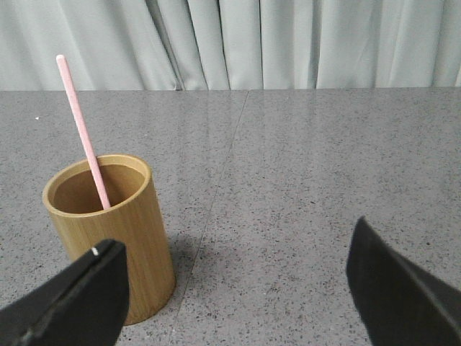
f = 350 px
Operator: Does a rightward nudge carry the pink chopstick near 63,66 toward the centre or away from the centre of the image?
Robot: toward the centre
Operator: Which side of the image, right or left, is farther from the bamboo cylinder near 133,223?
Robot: right
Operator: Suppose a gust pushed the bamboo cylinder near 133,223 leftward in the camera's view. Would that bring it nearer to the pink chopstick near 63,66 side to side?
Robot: yes
